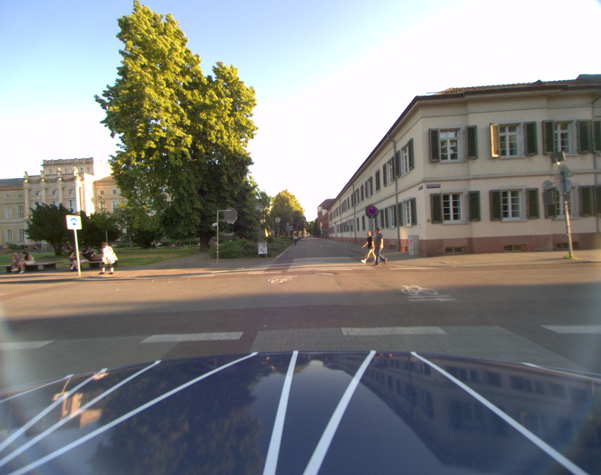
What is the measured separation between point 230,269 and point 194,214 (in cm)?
1039

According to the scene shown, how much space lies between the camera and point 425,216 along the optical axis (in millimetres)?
12553

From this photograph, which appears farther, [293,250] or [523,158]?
[293,250]

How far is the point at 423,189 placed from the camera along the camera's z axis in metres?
12.7

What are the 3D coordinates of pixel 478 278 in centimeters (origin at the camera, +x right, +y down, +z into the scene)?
(569, 130, 747)

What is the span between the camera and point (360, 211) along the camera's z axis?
1078 inches

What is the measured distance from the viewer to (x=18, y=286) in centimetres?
1014

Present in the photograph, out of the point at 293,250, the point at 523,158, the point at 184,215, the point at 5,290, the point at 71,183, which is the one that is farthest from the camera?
the point at 71,183

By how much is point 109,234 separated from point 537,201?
34.9 meters

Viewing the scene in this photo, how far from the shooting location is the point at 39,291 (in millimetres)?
8568

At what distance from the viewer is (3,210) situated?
59.9 metres

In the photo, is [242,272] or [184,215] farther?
[184,215]

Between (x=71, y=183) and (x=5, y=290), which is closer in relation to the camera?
(x=5, y=290)

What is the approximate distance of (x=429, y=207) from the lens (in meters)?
12.5

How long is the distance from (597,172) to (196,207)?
26110 mm

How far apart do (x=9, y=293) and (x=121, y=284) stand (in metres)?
3.54

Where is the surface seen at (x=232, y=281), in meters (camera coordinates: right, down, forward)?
(-2.69, 1.72, 8.99)

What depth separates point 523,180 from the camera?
1225 cm

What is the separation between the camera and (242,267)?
13519 mm

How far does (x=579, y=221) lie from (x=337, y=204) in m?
35.4

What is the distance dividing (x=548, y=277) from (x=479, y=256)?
5.27 m

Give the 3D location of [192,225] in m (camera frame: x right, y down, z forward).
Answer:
(-9.94, -1.15, 20.72)

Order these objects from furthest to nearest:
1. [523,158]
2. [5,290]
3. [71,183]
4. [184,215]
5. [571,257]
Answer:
[71,183]
[184,215]
[523,158]
[571,257]
[5,290]
